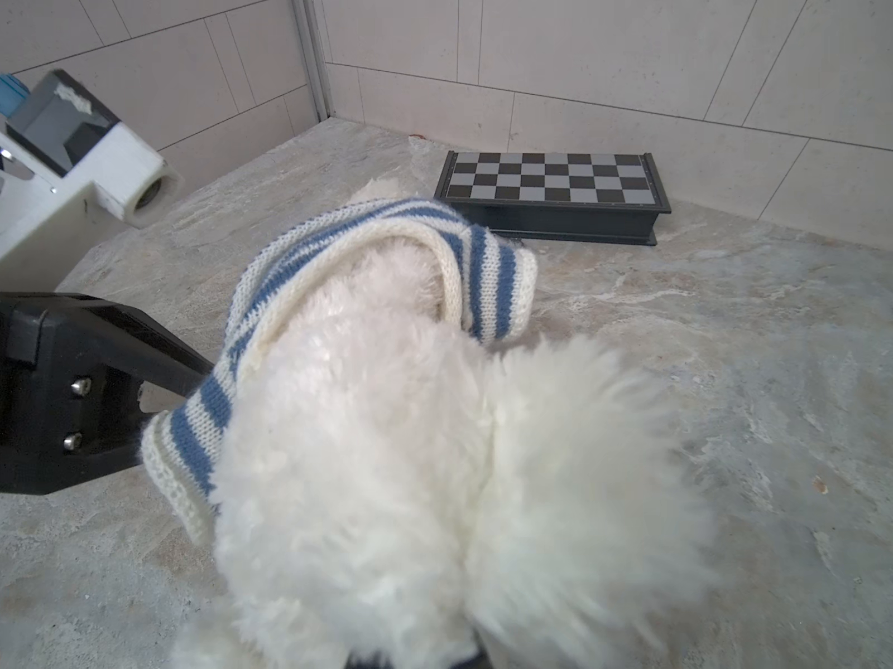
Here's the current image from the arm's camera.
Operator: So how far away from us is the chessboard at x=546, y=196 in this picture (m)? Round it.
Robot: It's 0.42 metres away.
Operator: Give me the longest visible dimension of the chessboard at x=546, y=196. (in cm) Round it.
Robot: I make the chessboard at x=546, y=196 about 25 centimetres.
